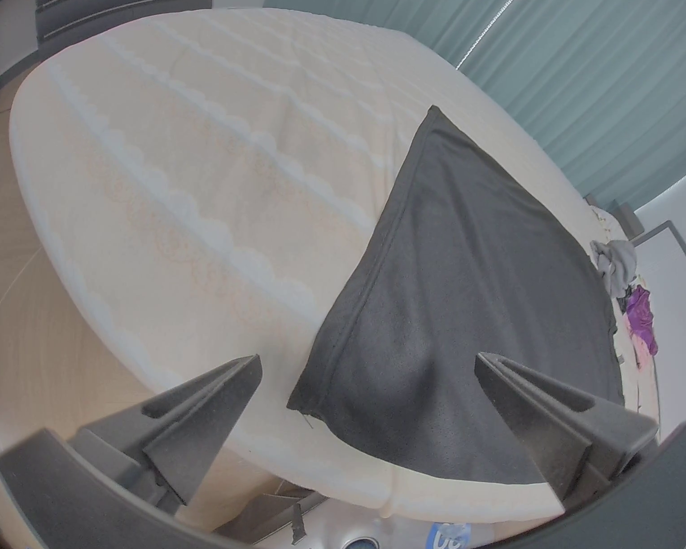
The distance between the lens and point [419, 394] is 126 millimeters.
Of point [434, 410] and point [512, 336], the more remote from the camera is point [512, 336].
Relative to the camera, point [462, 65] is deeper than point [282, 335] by 836 millimeters.
